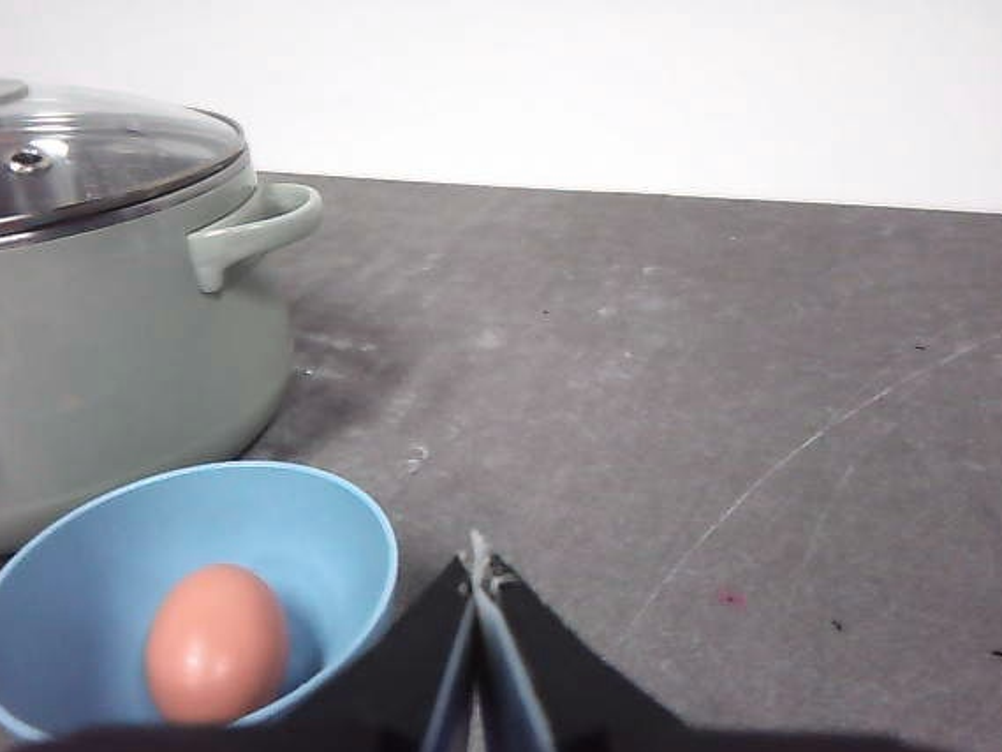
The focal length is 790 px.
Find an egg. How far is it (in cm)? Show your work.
Position in the image: (215, 650)
Edges: (147, 643), (287, 643)
Span in pixels = 287 - 147 = 140 px
Actual span ~ 4.2 cm
Distance from the camera = focal length * actual span / span in pixels = 790 * 4.2 / 140 = 23.7 cm
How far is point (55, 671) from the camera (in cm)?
24.0
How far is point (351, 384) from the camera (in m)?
0.453
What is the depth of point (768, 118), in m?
0.689
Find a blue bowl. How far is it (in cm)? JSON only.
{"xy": [64, 620], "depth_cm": 25.2}
